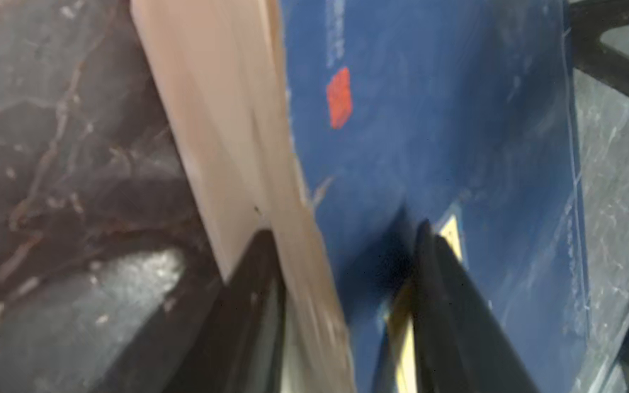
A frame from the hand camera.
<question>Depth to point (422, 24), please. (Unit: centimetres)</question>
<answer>9.2</answer>
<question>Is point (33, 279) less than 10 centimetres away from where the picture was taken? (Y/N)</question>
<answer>Y.</answer>
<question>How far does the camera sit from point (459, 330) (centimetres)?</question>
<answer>7.8</answer>
